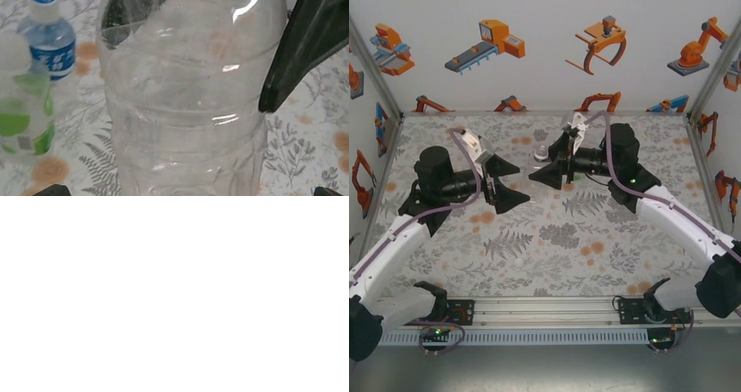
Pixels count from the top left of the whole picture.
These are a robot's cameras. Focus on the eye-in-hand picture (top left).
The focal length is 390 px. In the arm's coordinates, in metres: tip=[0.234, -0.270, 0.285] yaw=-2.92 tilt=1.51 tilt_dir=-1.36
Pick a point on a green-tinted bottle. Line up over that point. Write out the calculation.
Green-tinted bottle: at (23, 109)
Going straight down, the gripper lands at: (190, 194)
Gap right in the picture ≈ -0.140 m
Gap up in the picture ≈ 0.176 m
Picture right, in the arm's axes = (cos(yaw), sin(yaw)) = (cos(-2.92), sin(-2.92)) = (-0.976, -0.220)
Picture up, in the arm's axes = (-sin(yaw), cos(yaw)) = (0.220, -0.976)
Move = gap right * picture right + gap up * picture up = -0.140 * (-0.976, -0.220) + 0.176 * (0.220, -0.976) = (0.175, -0.141) m
Target = tip + move = (0.234, -0.270) + (0.175, -0.141) = (0.409, -0.411) m
Length of the move = sqrt(0.175^2 + (-0.141)^2) = 0.225 m
Already lined up (within 0.02 m)? 0.225 >= 0.02, so no
